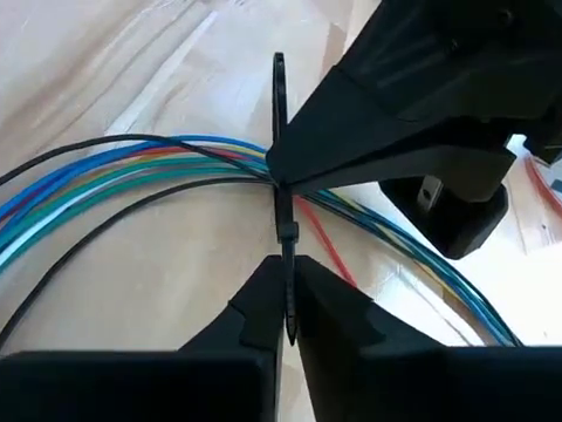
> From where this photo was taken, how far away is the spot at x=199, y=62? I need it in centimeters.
It's about 20.1cm away.
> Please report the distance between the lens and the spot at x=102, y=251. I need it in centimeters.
Maybe 13.1cm.
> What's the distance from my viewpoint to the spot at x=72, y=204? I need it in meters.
It's roughly 0.133m from the lens.
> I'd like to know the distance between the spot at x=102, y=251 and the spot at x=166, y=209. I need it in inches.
Somewhere around 1.2in.
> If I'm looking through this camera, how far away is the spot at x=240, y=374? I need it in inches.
Around 1.4in.
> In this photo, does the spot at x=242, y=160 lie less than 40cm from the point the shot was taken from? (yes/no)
Yes
